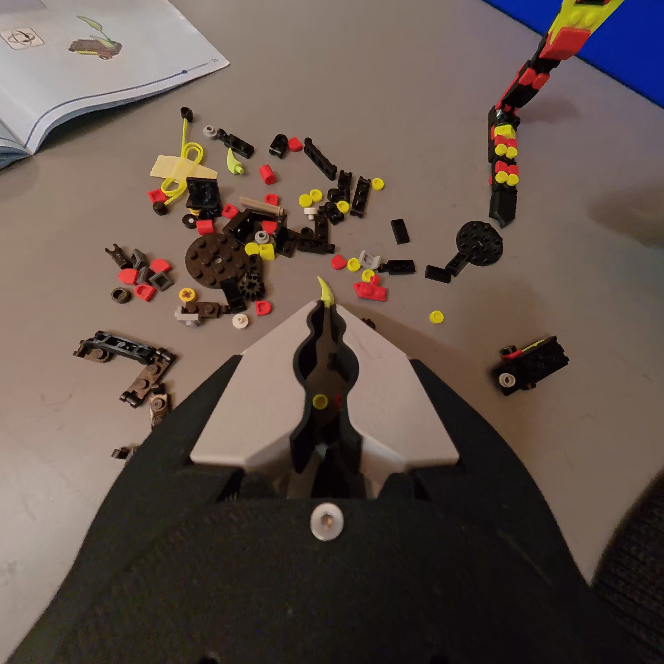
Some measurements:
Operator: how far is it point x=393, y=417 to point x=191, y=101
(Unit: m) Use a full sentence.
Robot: The straight-line distance between point x=393, y=417 and point x=191, y=101 is 0.225 meters.
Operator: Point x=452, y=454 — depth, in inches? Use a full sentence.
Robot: Measured from the camera, point x=452, y=454 is 2.6 inches away.
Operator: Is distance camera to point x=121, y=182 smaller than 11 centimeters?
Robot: no
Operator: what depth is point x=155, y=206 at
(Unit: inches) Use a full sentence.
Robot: The camera sees point x=155, y=206 at a depth of 5.9 inches.
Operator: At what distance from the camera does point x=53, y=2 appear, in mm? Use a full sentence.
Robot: From the viewpoint of this photo, point x=53, y=2 is 172 millimeters away.
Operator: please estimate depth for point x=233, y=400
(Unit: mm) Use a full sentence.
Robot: Point x=233, y=400 is at a depth of 79 millimeters.
